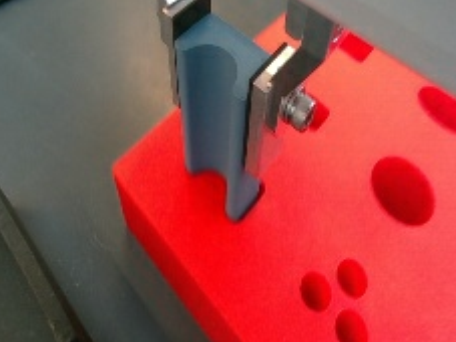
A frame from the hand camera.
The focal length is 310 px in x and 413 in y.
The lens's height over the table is 7.4 inches.
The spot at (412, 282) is 1.9 inches above the table.
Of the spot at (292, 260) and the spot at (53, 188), the spot at (292, 260) is higher.
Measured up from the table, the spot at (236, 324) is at 1.9 inches.
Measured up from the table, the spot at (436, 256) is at 1.9 inches.
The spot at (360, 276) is 1.8 inches above the table.
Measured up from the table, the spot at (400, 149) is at 1.9 inches.
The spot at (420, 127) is 1.8 inches above the table.
